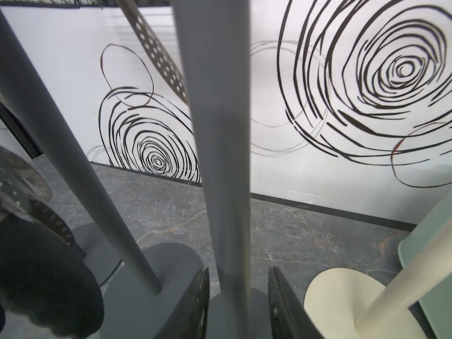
left or right of the gripper, the cream rack at <339, 290>?
Options: left | right
Answer: right
Find the depth of the cream rack at <339, 290>.
Options: 49 centimetres | 14 centimetres | 26 centimetres
Answer: 26 centimetres
